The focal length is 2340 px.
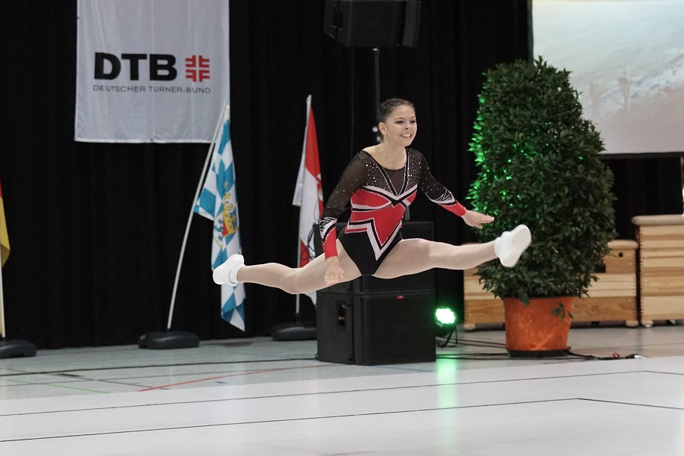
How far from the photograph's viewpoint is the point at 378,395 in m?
11.6

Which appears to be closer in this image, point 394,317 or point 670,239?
point 394,317

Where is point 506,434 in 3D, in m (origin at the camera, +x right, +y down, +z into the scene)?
(0.64, 0.80, 9.09)

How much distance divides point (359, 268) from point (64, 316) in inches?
303

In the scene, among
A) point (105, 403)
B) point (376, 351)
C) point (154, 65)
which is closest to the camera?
point (105, 403)

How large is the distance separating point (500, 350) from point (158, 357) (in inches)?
91.8

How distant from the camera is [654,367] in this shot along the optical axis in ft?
44.1

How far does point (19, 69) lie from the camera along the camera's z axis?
55.0 feet

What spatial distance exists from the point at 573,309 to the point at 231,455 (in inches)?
408

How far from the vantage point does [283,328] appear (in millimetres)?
17912

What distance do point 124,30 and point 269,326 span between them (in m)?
2.88

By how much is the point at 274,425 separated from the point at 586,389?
2.43 metres

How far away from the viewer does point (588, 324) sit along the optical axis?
19.3 metres

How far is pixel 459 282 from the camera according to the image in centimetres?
1973

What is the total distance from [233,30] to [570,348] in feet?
13.6

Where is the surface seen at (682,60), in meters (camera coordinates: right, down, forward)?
(2.78, -1.37, 19.10)

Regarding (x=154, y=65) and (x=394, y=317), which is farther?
(x=154, y=65)

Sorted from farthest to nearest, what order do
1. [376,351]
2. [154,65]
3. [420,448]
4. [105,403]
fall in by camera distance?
1. [154,65]
2. [376,351]
3. [105,403]
4. [420,448]

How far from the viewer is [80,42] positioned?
16846mm

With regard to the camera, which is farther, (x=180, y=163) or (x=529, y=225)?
(x=180, y=163)

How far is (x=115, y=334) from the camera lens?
688 inches

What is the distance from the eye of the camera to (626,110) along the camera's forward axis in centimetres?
1899

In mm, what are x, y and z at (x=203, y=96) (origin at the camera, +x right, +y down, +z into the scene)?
(-1044, -988, 17619)
